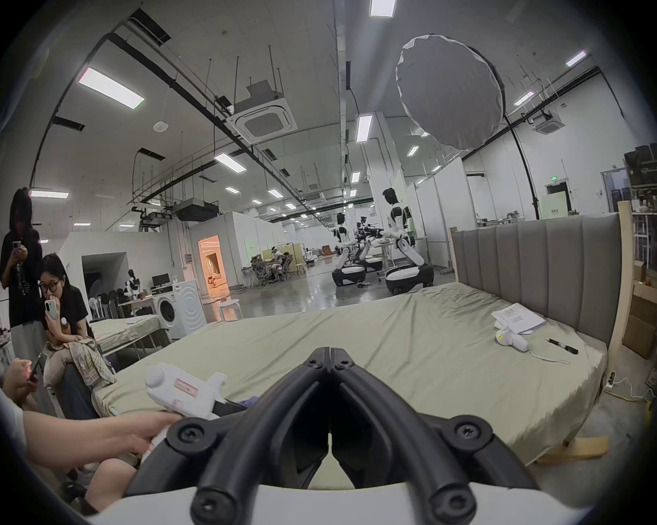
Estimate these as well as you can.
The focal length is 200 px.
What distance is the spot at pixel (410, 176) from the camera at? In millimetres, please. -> 8344 mm
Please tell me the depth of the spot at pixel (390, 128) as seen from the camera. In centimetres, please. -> 651 cm
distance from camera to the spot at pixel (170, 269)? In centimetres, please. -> 660 cm
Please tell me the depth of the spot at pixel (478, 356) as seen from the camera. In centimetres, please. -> 44 cm
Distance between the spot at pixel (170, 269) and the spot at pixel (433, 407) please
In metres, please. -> 9.18 m
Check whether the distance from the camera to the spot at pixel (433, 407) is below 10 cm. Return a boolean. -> False
